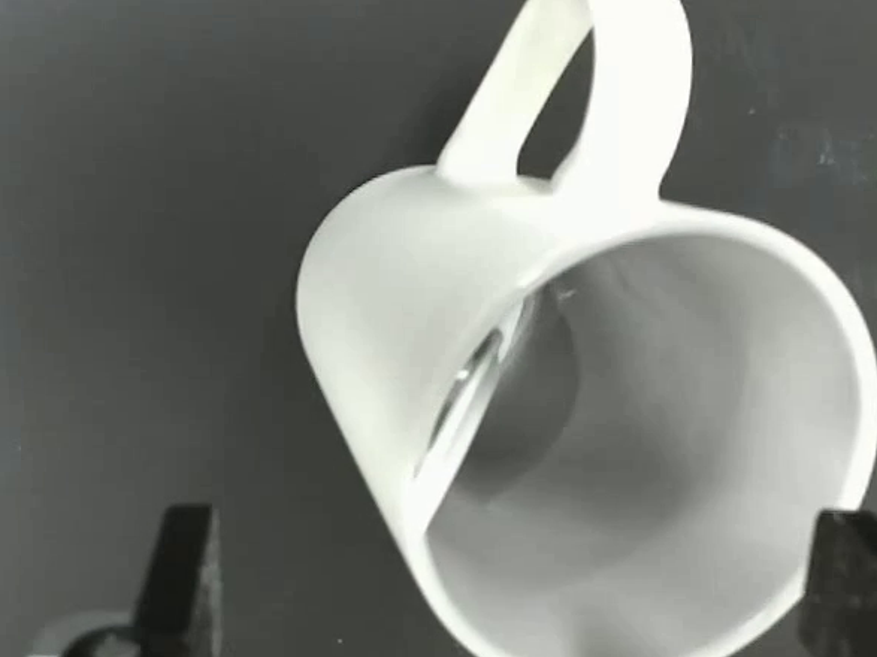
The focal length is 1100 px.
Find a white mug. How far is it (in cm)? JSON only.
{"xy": [589, 347], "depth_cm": 30.1}
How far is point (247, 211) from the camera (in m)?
0.28
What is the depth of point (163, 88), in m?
0.27
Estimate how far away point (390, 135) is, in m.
0.28
